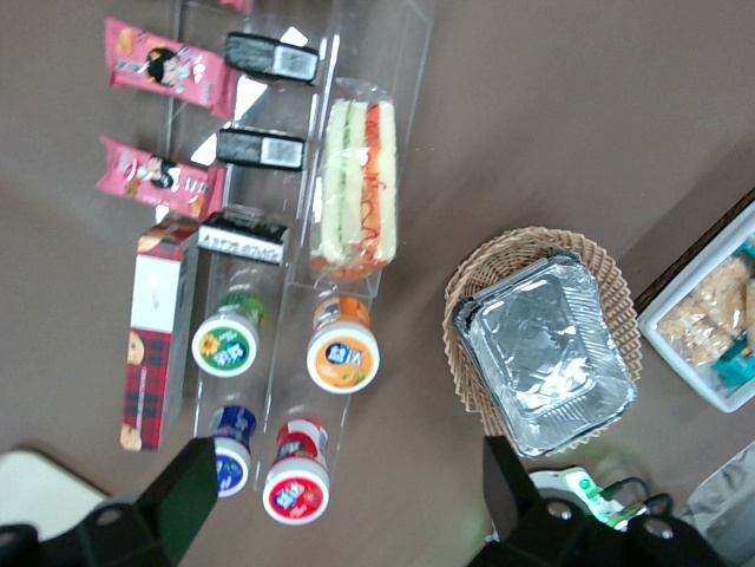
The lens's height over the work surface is 0.54 meters.
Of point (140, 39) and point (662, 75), point (140, 39) is higher.
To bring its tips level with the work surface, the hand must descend 0.41 meters.
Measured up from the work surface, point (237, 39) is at 0.14 meters.
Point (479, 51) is 0.00 meters above the work surface.
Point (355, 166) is 0.20 meters above the work surface.
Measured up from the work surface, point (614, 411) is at 0.09 meters.
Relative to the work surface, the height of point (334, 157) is 0.20 meters.
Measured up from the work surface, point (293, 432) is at 0.17 meters.
